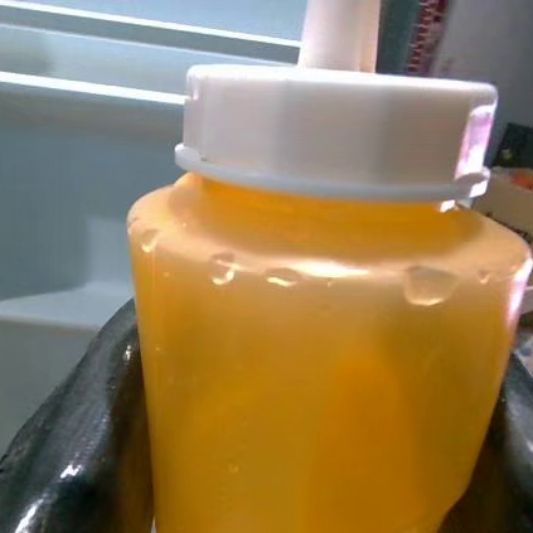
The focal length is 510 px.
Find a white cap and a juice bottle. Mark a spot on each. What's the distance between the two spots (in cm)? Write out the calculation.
White cap: at (310, 131), depth ≈ 5.6 cm
Juice bottle: at (276, 479), depth ≈ 6.0 cm
Offset in the image plane ≈ 4.0 cm
Depth offset = 6.0 - 5.6 = 0.4 cm
Straight-line distance = sqrt(offset in the image plane^2 + depth offset^2) = sqrt(4.0^2 + 0.4^2) = 4.0 cm
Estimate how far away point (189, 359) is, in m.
0.059
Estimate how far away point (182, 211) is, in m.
0.063
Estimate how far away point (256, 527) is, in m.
0.064
